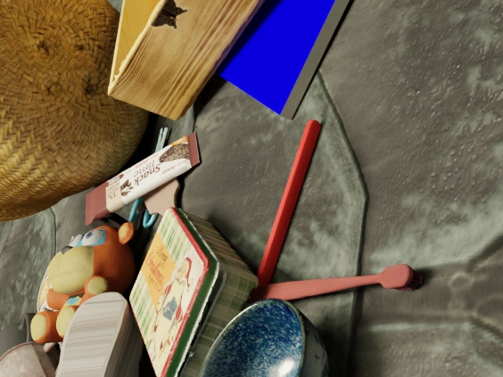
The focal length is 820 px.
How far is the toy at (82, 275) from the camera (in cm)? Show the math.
Edges: (29, 328), (131, 249)
Physical size across the view ≈ 14.9 cm
Size in pixels = √((131 − 29)² + (328 − 249)²) = 129 px
Distance = focal length × physical size ÷ size in pixels = 820 × 14.9 ÷ 129 = 94.7 cm
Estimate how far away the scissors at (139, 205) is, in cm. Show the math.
Edges: (171, 128), (134, 227)
Physical size across the view ≈ 12.6 cm
Size in pixels = √((171 − 134)² + (227 − 128)²) = 106 px
Distance = focal length × physical size ÷ size in pixels = 820 × 12.6 ÷ 106 = 97.5 cm
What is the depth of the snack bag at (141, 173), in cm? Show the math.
Edges: (85, 212), (197, 146)
Physical size across the view ≈ 15.0 cm
Size in pixels = √((197 − 85)² + (212 − 146)²) = 130 px
Distance = focal length × physical size ÷ size in pixels = 820 × 15.0 ÷ 130 = 94.6 cm
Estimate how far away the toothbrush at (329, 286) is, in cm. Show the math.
Edges: (252, 291), (422, 276)
Physical size across the view ≈ 12.9 cm
Size in pixels = √((422 − 252)² + (291 − 276)²) = 171 px
Distance = focal length × physical size ÷ size in pixels = 820 × 12.9 ÷ 171 = 61.9 cm
